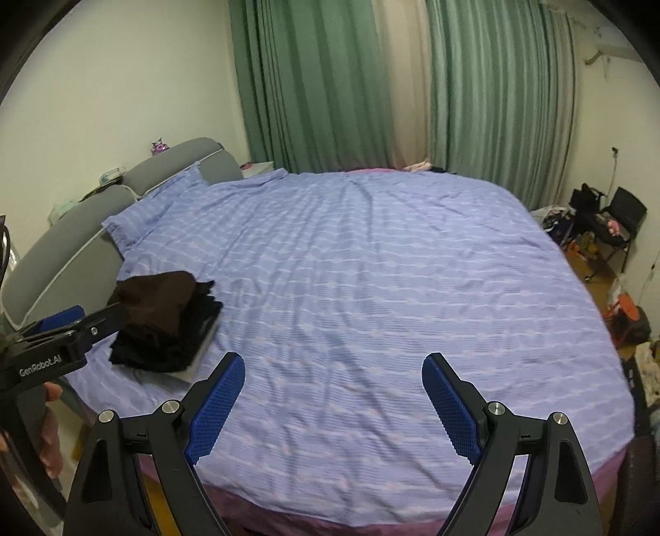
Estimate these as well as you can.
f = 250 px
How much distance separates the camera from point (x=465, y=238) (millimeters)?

855

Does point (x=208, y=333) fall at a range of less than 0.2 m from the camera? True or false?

False

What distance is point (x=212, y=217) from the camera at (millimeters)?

986

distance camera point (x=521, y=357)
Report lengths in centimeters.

48

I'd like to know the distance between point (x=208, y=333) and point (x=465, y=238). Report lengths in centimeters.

91

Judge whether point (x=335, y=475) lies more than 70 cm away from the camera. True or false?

False

